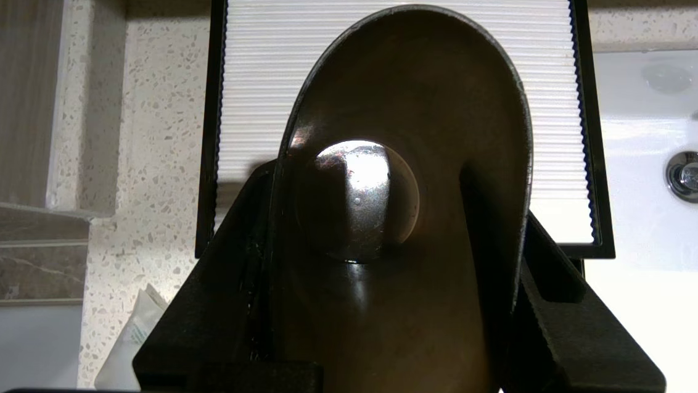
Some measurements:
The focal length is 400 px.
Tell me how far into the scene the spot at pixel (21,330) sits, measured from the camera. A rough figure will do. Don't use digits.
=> Forty-eight centimetres
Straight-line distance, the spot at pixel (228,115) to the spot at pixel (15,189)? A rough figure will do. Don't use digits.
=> Twelve centimetres
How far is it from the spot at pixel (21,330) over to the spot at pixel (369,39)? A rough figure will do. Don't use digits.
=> Sixty centimetres
